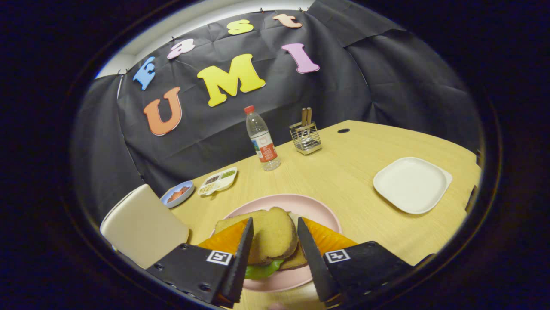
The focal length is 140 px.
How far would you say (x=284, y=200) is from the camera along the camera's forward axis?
0.787 feet

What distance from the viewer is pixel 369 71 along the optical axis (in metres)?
0.597

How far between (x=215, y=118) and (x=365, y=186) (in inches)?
29.97

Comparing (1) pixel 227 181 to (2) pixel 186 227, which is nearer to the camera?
(2) pixel 186 227

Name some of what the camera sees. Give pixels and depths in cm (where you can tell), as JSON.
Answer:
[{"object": "leafy greens", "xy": [262, 271]}, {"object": "empty white tray", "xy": [411, 184]}, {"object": "counter", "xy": [343, 172], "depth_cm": 28.4}, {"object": "water bottle", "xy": [262, 140]}, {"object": "top bread slice", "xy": [273, 234], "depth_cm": 12.2}, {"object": "pink plate", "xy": [318, 211], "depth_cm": 19.2}]

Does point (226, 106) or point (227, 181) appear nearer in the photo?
point (227, 181)

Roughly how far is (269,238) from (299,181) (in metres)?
0.213

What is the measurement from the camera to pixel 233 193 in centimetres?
37.7

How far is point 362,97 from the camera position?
2.502 ft

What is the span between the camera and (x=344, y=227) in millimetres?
160

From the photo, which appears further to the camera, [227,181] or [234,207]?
[227,181]

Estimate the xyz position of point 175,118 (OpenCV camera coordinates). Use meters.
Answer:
(-0.622, -0.264, 0.618)

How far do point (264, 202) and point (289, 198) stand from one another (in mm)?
50

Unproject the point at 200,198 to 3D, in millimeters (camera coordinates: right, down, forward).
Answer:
(-280, 168, 412)

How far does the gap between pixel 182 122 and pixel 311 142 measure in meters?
0.723

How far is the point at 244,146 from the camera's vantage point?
762 millimetres

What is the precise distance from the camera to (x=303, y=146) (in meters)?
0.438

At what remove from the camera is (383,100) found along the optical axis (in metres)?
0.653
